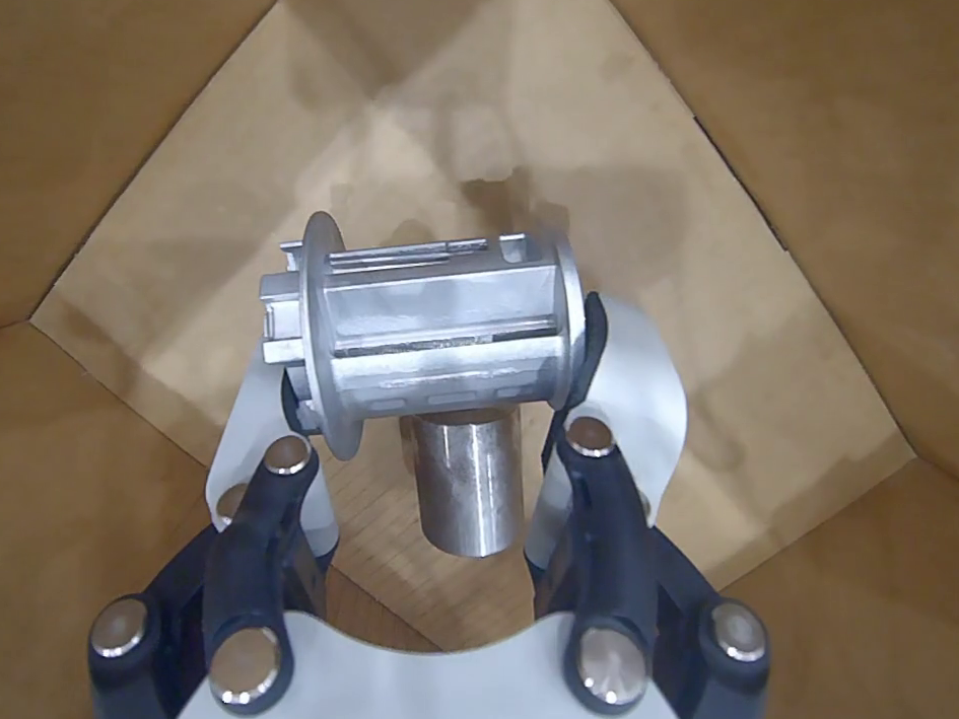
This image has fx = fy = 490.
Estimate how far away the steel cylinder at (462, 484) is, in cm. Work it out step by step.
Physical size: about 3.3 cm
Edge pixels: (417, 489), (521, 478)
Size in pixels = sqrt((521 - 417)^2 + (489 - 478)^2) = 105 px
Depth = focal length * physical size / size in pixels = 490 * 3.3 / 105 = 15.4 cm
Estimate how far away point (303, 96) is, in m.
0.161
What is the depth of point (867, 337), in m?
0.161
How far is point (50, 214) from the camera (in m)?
0.137
